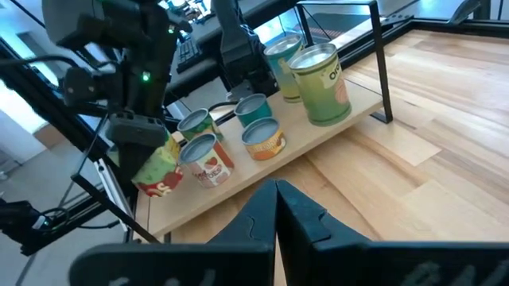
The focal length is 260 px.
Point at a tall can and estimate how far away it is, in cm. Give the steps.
Position in the image: (280, 52)
Endpoints: (283, 37), (283, 97)
Span in the image = 97 - 37 = 60 px
Physical span ≈ 10.8 cm
Distance from the camera = focal length · physical span / span in the image = 260 · 10.8 / 60 = 46.8 cm
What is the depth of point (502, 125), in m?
0.314
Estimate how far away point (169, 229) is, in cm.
37.5
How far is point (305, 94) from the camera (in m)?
0.371
